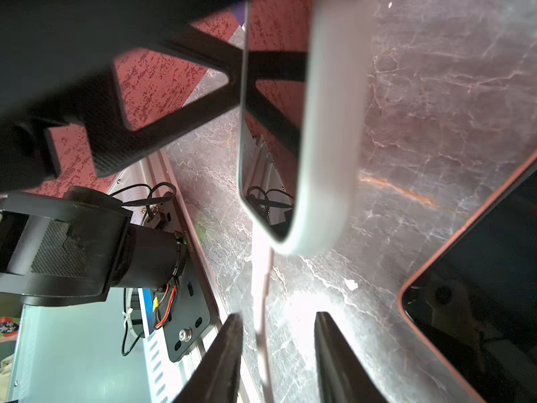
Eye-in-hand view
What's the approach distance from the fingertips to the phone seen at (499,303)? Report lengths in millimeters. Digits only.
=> 21
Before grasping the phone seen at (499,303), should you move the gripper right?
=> Yes.
